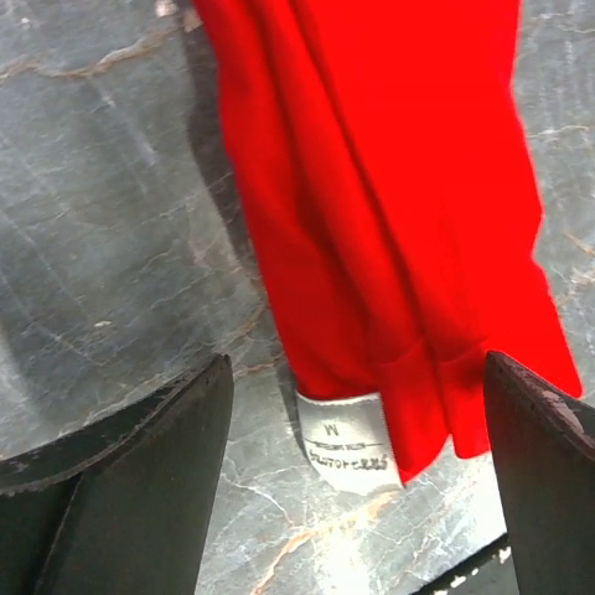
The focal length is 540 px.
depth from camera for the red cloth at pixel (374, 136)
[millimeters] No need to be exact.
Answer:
130
